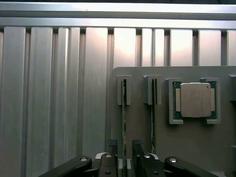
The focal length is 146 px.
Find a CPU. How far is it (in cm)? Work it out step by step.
Pixel: (195, 100)
Endpoints: (174, 102), (219, 100)
Apparent span = √((219 − 174)² + (102 − 100)²) = 45 px
True span ≈ 5.7 cm
Depth = focal length × true span / apparent span = 146 × 5.7 / 45 = 18.5 cm
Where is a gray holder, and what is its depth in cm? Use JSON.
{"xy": [138, 122], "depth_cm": 19.3}
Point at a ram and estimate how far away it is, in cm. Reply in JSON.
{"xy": [124, 111], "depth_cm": 18.1}
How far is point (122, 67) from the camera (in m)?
0.198
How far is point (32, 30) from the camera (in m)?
0.207
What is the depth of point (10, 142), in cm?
20.4
